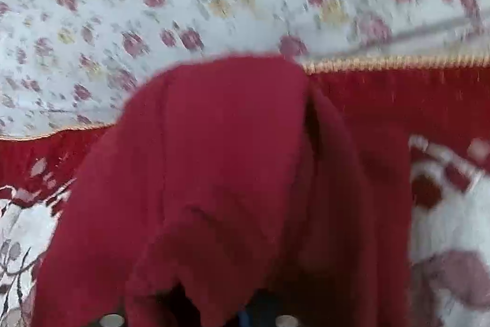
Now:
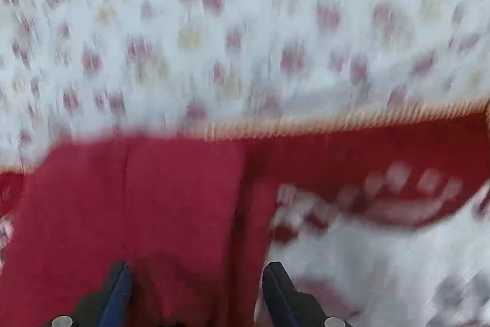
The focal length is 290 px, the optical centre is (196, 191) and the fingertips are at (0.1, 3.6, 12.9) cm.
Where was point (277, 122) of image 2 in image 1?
[387, 53]
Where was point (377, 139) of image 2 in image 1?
out of view
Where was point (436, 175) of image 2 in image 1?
out of view
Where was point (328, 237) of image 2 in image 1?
[471, 198]
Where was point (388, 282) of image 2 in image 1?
out of view
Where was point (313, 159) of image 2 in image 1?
[432, 100]
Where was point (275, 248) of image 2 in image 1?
[420, 210]
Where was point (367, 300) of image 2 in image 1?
out of view
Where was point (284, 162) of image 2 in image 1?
[401, 102]
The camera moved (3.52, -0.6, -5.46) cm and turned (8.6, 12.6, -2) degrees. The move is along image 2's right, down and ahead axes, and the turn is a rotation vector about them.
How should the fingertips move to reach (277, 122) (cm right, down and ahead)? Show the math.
Same point in image 1: (387, 53)
Lens distortion: too large to triangulate
Estimated depth: about 28.5 cm
Right of the camera: about 8.4 cm
Down from the camera: about -7.1 cm
Offset = (right, down, depth) - fingertips = (8.4, -7.1, 28.5) - (0.1, 3.6, 12.9) = (8.3, -10.7, 15.6) cm
If I closed now, would that point be between the fingertips? no
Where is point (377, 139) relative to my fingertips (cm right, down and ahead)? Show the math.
Same point in image 1: out of view, so can't triangulate
Estimated depth: about 24.4 cm
Right of the camera: about 17.9 cm
Down from the camera: about -5.1 cm
Offset = (right, down, depth) - fingertips = (17.9, -5.1, 24.4) - (0.1, 3.6, 12.9) = (17.8, -8.7, 11.5) cm
If I closed now, would that point be between the fingertips? no
